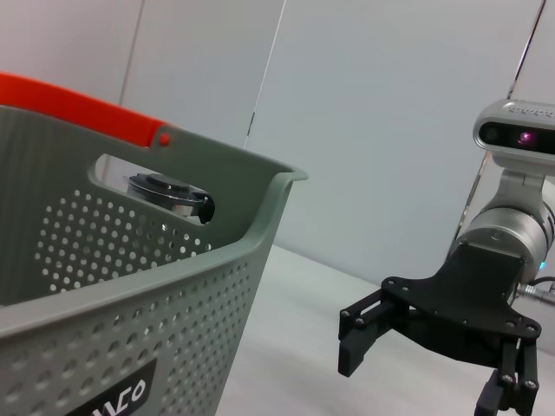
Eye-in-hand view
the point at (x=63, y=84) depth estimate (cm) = 50.5
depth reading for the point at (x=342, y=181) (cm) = 85.3
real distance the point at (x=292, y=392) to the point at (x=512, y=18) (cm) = 59.8
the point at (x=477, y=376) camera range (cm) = 60.7
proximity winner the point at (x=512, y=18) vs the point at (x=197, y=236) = point at (x=197, y=236)
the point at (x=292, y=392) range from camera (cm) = 45.4
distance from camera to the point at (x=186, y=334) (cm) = 24.3
